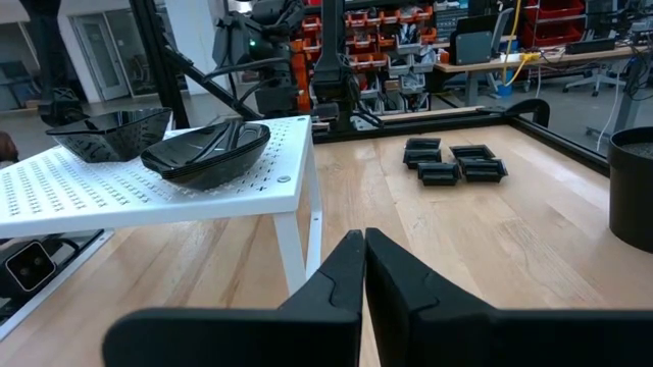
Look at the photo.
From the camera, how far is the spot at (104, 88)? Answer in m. 4.086
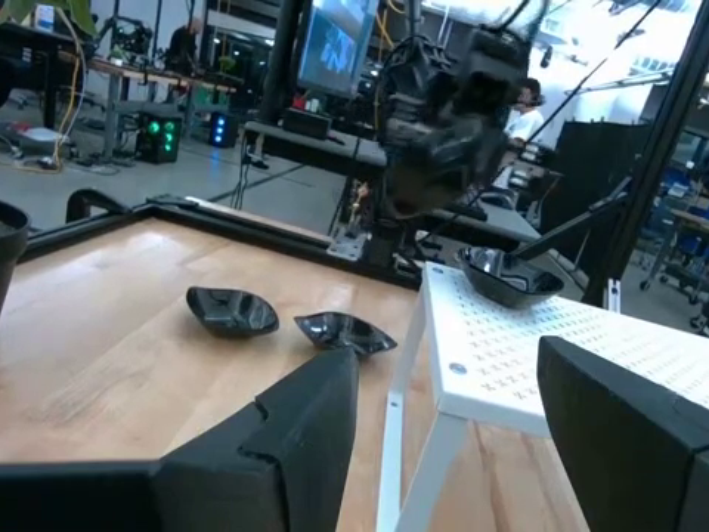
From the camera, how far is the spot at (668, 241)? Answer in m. 4.156
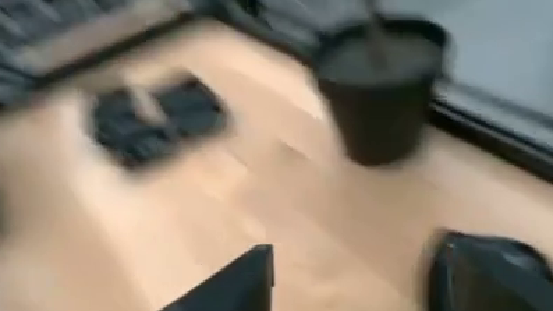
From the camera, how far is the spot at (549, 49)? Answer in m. 1.957
